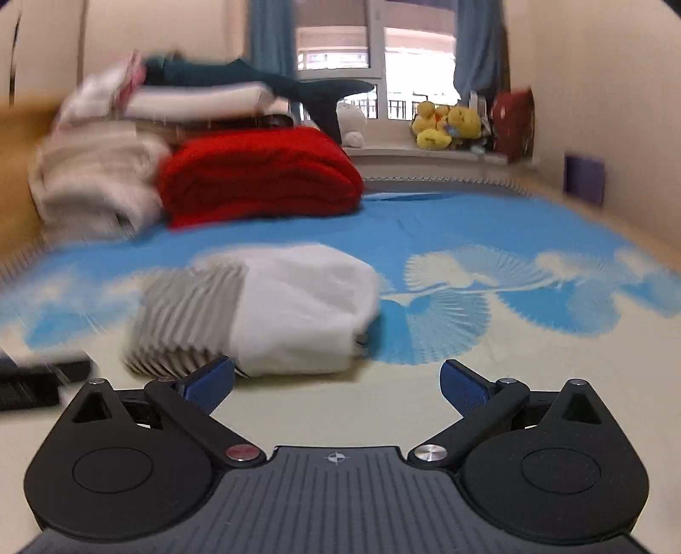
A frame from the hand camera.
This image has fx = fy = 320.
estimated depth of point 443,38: 170 centimetres
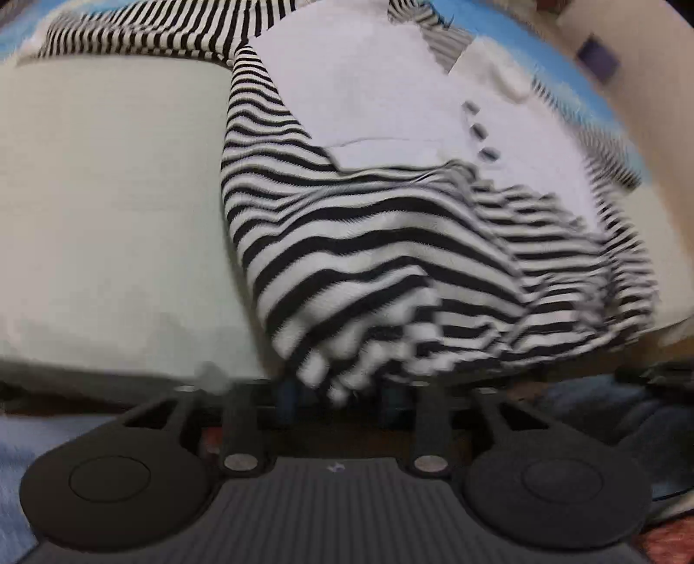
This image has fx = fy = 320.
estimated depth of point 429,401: 9 centimetres
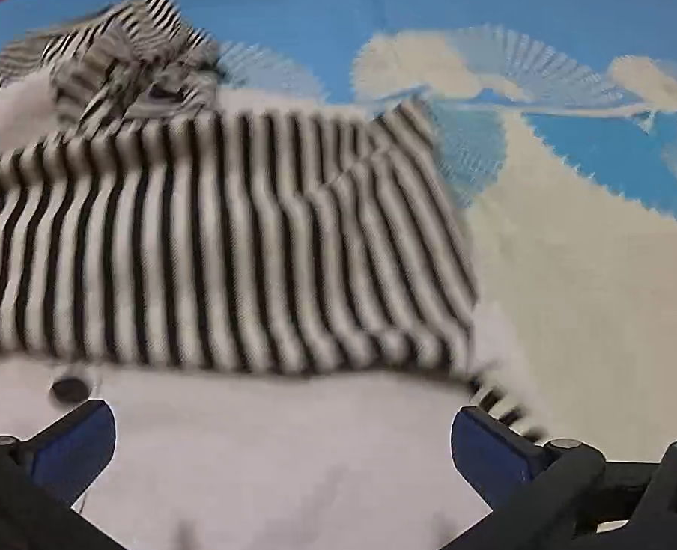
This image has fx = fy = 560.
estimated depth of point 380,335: 27 centimetres
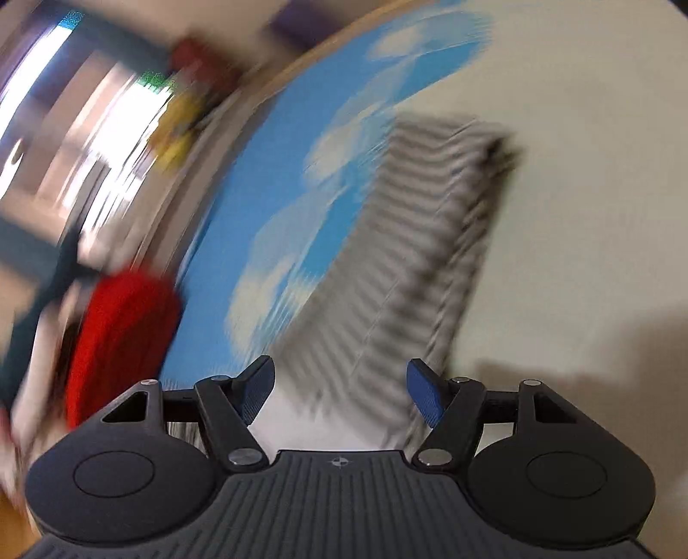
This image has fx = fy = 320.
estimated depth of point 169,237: 114 centimetres
